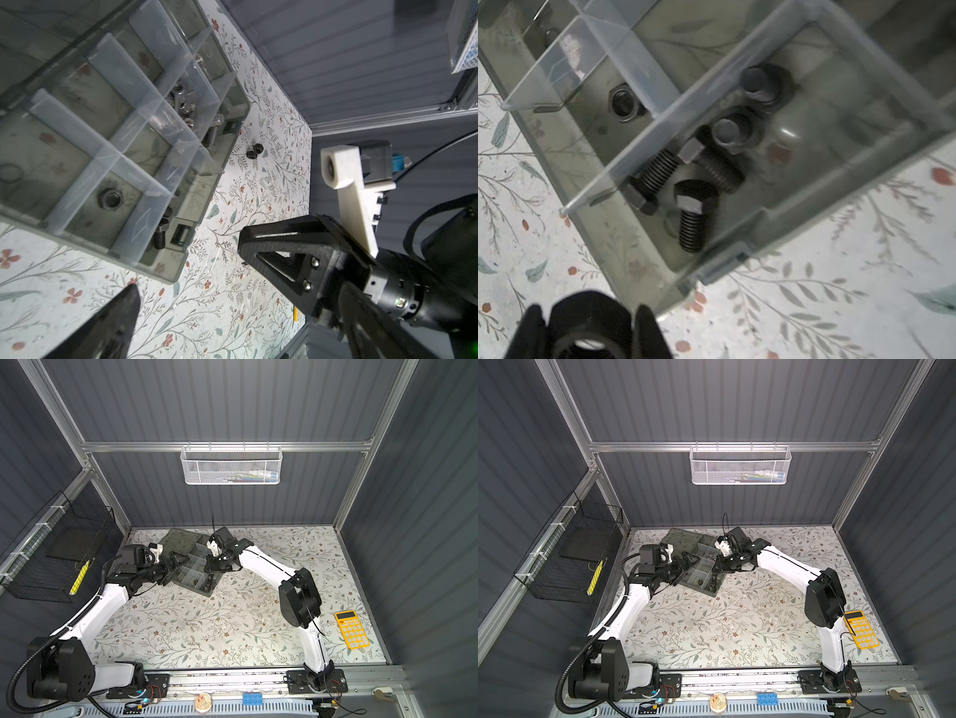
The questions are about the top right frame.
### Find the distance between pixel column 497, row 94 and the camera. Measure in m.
0.251

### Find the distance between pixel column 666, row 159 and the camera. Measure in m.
0.212

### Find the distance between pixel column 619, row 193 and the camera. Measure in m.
0.235

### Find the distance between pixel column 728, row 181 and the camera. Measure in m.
0.204

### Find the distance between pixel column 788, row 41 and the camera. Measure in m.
0.198

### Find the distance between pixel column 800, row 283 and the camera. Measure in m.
0.221

